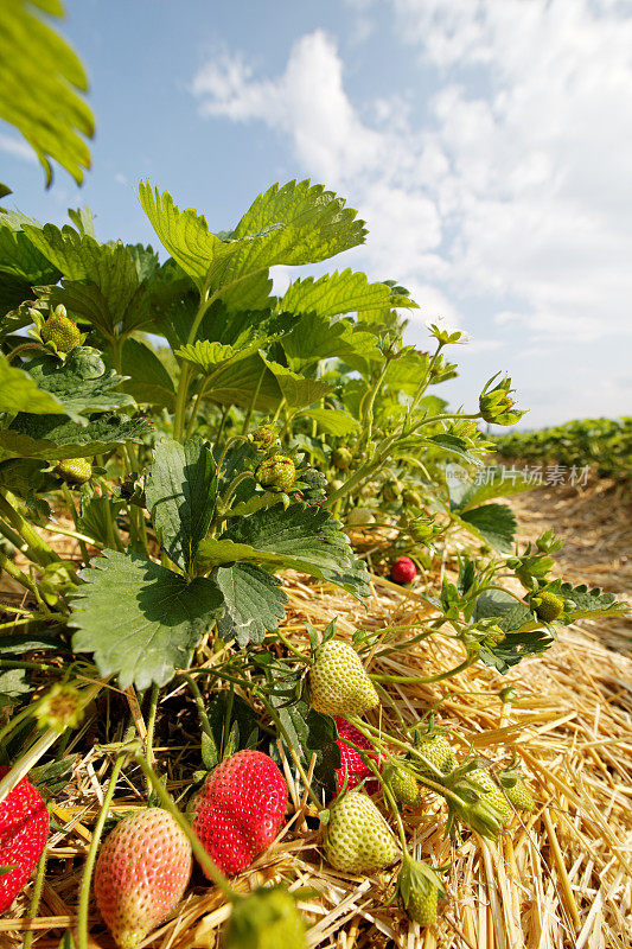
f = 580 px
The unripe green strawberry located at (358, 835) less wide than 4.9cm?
yes

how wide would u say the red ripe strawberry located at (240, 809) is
3.0cm

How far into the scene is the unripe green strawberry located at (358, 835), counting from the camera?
19.7cm

